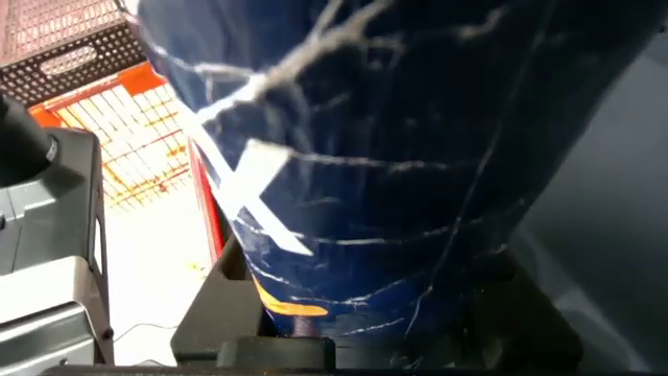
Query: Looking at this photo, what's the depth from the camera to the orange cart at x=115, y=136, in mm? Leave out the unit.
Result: 630
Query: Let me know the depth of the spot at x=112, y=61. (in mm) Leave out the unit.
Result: 529
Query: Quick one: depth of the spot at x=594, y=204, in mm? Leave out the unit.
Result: 187
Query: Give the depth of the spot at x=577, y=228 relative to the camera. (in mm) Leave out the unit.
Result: 181
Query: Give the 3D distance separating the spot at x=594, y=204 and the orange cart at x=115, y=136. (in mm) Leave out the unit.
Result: 706
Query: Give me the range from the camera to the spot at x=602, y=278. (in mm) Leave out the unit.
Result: 165
